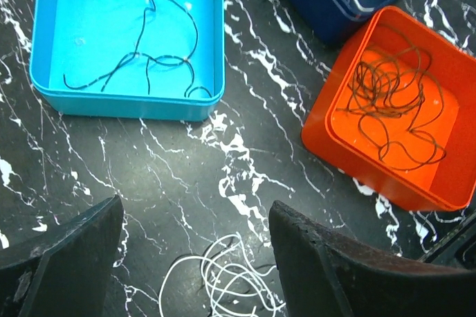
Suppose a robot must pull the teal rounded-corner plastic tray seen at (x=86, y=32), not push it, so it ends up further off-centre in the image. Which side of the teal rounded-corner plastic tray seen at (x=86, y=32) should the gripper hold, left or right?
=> Left.
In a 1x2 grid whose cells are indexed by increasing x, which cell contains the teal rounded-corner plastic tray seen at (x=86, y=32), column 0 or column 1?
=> Column 0.
